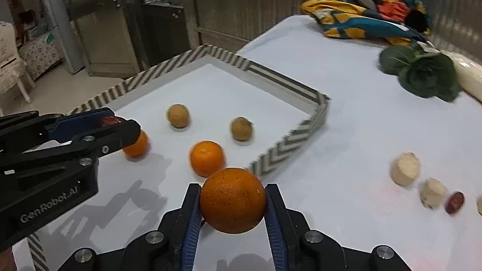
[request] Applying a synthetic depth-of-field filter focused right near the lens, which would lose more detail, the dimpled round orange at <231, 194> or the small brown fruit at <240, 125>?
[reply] the small brown fruit
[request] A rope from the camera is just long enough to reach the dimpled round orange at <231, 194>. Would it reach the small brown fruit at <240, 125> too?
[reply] no
